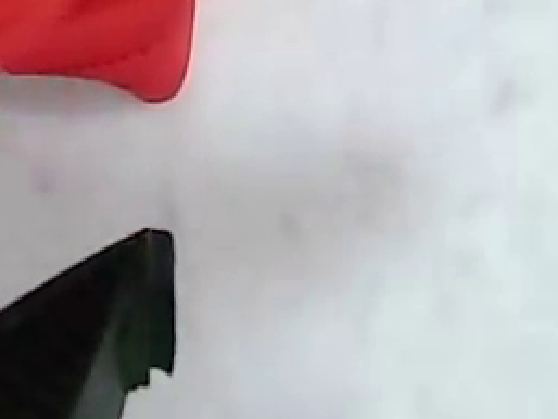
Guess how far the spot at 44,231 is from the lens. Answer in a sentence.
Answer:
The spot at 44,231 is at a depth of 153mm.
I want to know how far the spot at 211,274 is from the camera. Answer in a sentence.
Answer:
The camera sees the spot at 211,274 at a depth of 157mm.
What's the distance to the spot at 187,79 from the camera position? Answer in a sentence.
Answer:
The range from the camera to the spot at 187,79 is 162mm.
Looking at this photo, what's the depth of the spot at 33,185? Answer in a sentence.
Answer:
From where the picture was taken, the spot at 33,185 is about 154mm away.
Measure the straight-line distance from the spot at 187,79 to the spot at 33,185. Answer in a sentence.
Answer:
The spot at 187,79 and the spot at 33,185 sit about 31mm from each other.
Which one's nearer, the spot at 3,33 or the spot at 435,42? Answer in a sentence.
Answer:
In this photo, of the spot at 3,33 and the spot at 435,42, the one closer to the camera is the spot at 3,33.
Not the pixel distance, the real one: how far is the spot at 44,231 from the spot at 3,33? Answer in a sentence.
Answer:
As the crow flies, the spot at 44,231 to the spot at 3,33 is 44mm.
